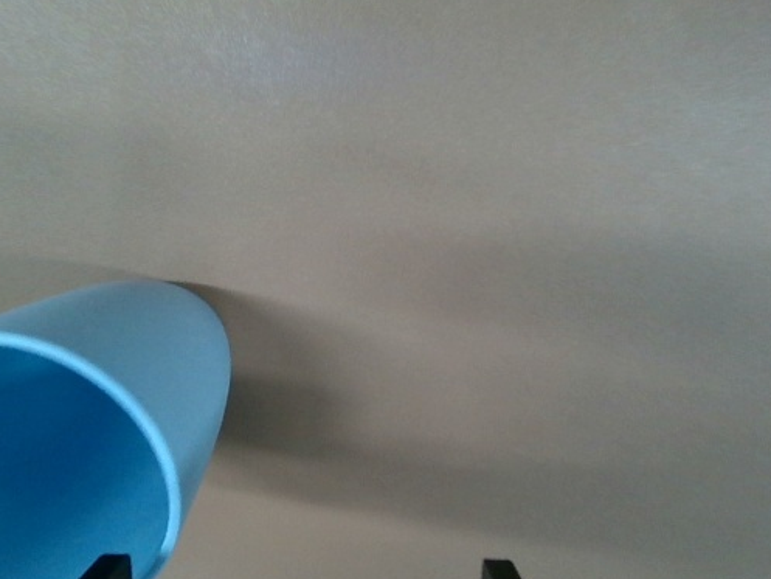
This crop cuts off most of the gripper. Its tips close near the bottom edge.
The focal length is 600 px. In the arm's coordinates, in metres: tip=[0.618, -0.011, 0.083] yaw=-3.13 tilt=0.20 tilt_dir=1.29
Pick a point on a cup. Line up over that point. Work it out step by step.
Cup: at (39, 461)
Going straight down, the gripper lands at: (335, 433)
Error right in the picture ~ -0.094 m
Error up in the picture ~ 0.014 m (measured in the arm's xy plane; from this camera angle, the point appears below the landing spot)
Picture right, in the arm's axes = (cos(yaw), sin(yaw)) = (cos(-3.13), sin(-3.13)) = (-1.000, -0.012)
Picture up, in the arm's axes = (-sin(yaw), cos(yaw)) = (0.012, -1.000)
Move = error right * picture right + error up * picture up = -0.094 * (-1.000, -0.012) + 0.014 * (0.012, -1.000) = (0.094, -0.013) m
Target = tip + move = (0.618, -0.011) + (0.094, -0.013) = (0.712, -0.024) m
Length of the move = sqrt(0.094**2 + (-0.013)**2) = 0.095 m
Lined up to begin with (within 0.02 m)? 0.095 >= 0.02, so no
